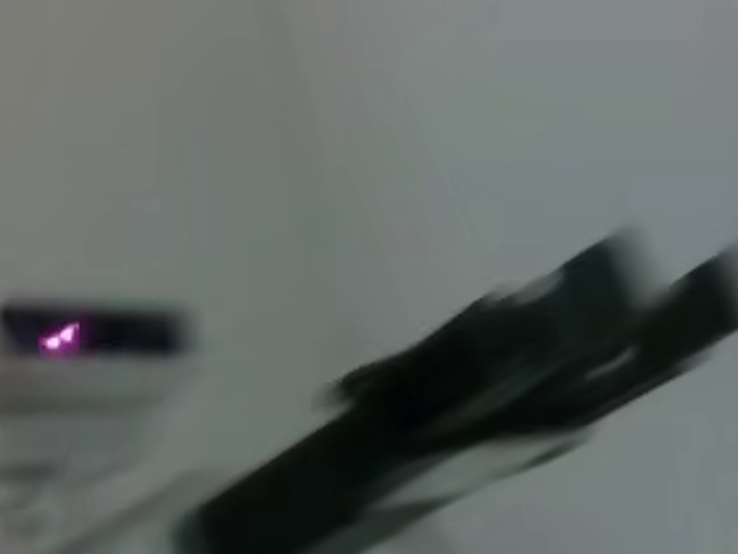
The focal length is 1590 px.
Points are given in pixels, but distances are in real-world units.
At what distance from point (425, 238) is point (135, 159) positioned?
172 mm

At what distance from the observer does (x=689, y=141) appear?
1.871ft

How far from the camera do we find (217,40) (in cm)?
89.8

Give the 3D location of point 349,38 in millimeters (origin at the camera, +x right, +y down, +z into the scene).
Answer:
(-10, -127, 866)

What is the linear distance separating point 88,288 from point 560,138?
1.058 feet

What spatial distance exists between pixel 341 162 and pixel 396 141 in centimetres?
8.3

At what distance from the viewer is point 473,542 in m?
0.837

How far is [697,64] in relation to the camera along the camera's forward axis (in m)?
0.558

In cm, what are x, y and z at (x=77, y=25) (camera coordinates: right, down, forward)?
(-15.1, -13.1, 87.1)

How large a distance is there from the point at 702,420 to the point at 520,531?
200mm

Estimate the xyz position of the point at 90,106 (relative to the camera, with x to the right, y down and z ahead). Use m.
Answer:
(-0.146, -0.089, 0.876)

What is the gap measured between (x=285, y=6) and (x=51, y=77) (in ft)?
0.438

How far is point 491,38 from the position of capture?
2.320 feet

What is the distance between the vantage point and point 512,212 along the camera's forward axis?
72.1 centimetres

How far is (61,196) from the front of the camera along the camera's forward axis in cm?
87.4

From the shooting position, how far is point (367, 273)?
0.906 m

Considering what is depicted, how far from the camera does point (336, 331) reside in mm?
931

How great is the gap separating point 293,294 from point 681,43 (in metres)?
0.399
